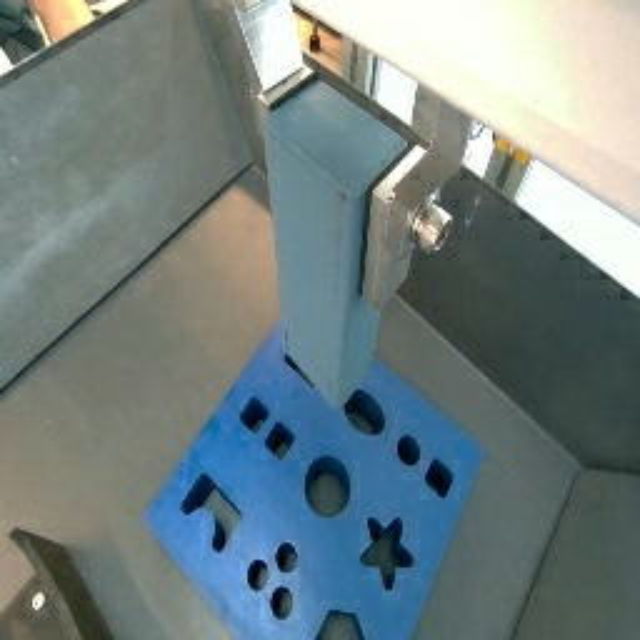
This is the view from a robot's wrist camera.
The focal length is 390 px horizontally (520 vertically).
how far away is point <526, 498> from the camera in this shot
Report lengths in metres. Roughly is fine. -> 0.40 metres
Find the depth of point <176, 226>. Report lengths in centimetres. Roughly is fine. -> 54 centimetres
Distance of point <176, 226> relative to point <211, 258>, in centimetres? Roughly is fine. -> 7 centimetres
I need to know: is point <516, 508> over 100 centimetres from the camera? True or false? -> False
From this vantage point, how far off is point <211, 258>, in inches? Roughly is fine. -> 21 inches
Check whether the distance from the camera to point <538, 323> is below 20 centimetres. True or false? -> False
